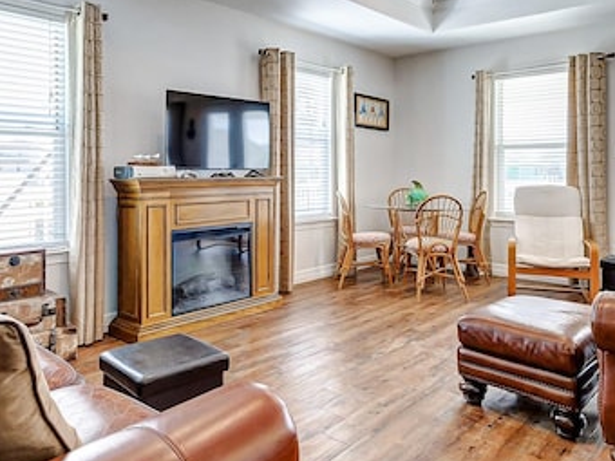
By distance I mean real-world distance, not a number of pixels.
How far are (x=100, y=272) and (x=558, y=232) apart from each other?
3.69 m

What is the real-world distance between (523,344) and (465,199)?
3876mm

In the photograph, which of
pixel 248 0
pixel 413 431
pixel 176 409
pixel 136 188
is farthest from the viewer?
pixel 248 0

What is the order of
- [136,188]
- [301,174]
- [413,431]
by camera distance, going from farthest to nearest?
1. [301,174]
2. [136,188]
3. [413,431]

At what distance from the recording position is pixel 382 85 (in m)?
6.31

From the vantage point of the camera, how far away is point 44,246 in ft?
11.7

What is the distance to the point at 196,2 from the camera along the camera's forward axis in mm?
4305

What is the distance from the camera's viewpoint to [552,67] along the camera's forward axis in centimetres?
528

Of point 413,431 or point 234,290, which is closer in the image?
point 413,431

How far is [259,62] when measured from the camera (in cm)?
486

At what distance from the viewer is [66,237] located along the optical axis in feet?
12.0

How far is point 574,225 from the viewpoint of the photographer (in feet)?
15.2

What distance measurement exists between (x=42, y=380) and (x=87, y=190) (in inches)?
115

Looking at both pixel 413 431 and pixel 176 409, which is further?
pixel 413 431

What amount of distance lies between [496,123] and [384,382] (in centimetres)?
383

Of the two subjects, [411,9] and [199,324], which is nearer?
[199,324]

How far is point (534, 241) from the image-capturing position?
467cm

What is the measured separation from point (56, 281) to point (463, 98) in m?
4.50

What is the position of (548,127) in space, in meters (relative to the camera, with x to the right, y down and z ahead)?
(2.46, -1.06, 5.40)

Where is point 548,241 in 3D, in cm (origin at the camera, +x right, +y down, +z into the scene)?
(209, 9, 463)

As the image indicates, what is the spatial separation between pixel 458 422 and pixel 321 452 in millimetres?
664

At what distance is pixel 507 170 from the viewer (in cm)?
573

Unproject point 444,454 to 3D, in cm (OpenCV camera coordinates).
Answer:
(54, 88, 215)
